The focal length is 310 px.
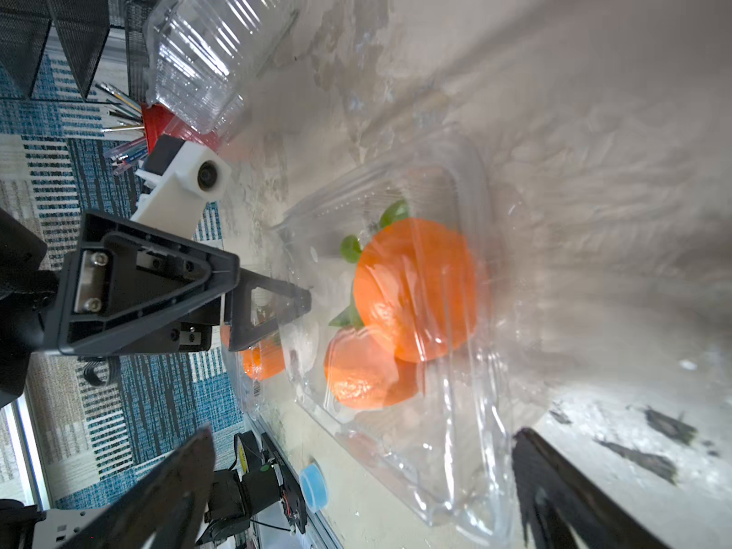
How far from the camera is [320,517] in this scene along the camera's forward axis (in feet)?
1.438

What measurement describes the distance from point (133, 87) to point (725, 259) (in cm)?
68.3

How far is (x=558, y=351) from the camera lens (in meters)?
0.141

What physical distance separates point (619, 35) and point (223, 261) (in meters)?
0.196

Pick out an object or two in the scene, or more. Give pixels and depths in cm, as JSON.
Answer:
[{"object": "oranges", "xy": [420, 284], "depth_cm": 15.5}, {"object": "box", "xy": [465, 465], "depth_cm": 19.4}]

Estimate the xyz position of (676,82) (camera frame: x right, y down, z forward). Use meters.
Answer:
(0.100, -0.057, 0.099)

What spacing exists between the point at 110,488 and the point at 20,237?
0.770 metres

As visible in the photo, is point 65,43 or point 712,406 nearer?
point 712,406

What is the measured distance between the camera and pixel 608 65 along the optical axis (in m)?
0.112

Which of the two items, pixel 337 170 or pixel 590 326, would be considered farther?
pixel 337 170

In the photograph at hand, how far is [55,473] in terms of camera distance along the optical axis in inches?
24.83

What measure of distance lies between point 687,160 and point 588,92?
0.040m

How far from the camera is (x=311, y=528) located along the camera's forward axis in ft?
1.574

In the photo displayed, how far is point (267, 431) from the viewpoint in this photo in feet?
2.086

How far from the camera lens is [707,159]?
96 millimetres

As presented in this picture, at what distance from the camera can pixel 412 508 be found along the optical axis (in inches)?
9.79

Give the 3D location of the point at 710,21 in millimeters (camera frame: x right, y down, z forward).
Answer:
(102, -70, 92)

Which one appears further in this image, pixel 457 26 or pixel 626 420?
pixel 457 26
